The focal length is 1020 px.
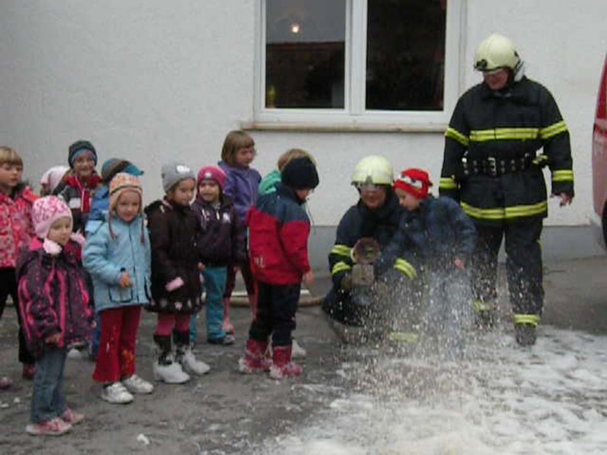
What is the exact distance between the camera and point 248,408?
5566mm

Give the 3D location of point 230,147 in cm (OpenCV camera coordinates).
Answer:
(-52, -57, 736)

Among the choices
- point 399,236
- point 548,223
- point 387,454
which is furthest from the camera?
point 548,223

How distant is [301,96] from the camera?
9938mm

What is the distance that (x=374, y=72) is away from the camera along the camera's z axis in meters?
10.0

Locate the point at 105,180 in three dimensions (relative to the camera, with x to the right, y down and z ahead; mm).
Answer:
(-1236, -294, 6383)

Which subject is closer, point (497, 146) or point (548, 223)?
point (497, 146)

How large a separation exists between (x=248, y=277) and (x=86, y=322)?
2.18 m

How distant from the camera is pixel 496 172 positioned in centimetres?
690

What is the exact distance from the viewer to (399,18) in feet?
32.9

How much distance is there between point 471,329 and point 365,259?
3.20 ft

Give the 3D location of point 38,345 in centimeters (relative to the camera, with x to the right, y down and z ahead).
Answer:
(-131, 59, 508)

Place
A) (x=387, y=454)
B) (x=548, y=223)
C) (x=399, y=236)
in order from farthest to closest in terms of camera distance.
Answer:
(x=548, y=223) > (x=399, y=236) > (x=387, y=454)

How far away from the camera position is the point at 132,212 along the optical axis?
5.72m

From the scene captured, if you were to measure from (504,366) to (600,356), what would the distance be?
74 centimetres

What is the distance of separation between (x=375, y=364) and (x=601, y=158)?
232 centimetres

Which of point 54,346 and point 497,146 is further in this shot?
point 497,146

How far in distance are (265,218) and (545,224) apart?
4561 mm

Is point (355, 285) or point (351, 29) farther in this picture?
point (351, 29)

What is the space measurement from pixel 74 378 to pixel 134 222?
1.09m

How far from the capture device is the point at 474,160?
275 inches

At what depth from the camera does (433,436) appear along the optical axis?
5023 mm

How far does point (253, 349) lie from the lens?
6270mm
